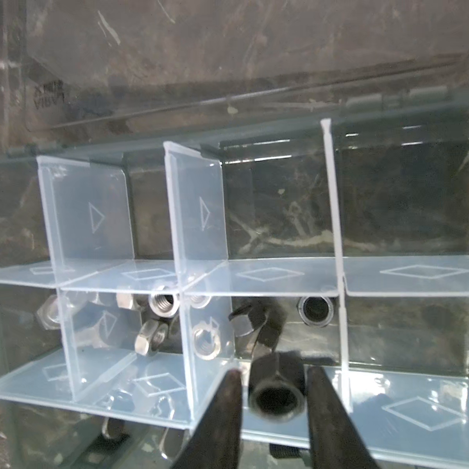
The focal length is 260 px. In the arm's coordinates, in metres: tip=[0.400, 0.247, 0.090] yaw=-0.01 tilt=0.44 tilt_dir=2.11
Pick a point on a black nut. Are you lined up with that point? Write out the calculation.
Black nut: pixel (275, 396)
Where the gripper would land: (275, 383)
Offset right in the picture ≈ -0.001 m
Offset up in the picture ≈ -0.006 m
Picture right, in the arm's axes = (cos(yaw), sin(yaw)) = (cos(-0.01), sin(-0.01)) = (1.000, -0.010)
Picture up, in the arm's axes = (-sin(yaw), cos(yaw)) = (0.010, 1.000)
Move = offset right × picture right + offset up × picture up = -0.001 × (1.000, -0.010) + (-0.006) × (0.010, 1.000) = (-0.001, -0.006) m
Target = tip + move = (0.400, 0.247) + (-0.001, -0.006) = (0.399, 0.241) m
Distance to move = √((-0.001)² + (-0.006)²) = 0.006 m
Lined up (within 0.02 m)? 0.006 < 0.02, so yes
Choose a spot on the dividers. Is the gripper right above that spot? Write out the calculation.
Dividers: pixel (337, 244)
Where the gripper would land: (275, 383)
Offset right in the picture ≈ 0.021 m
Offset up in the picture ≈ 0.046 m
Picture right, in the arm's axes = (cos(yaw), sin(yaw)) = (cos(-0.01), sin(-0.01)) = (1.000, -0.010)
Picture up, in the arm's axes = (-sin(yaw), cos(yaw)) = (0.010, 1.000)
Move = offset right × picture right + offset up × picture up = 0.021 × (1.000, -0.010) + 0.046 × (0.010, 1.000) = (0.021, 0.046) m
Target = tip + move = (0.400, 0.247) + (0.021, 0.046) = (0.421, 0.293) m
Distance to move = √(0.021² + 0.046²) = 0.051 m
Lined up (within 0.02 m)? 0.051 ≥ 0.02, so no
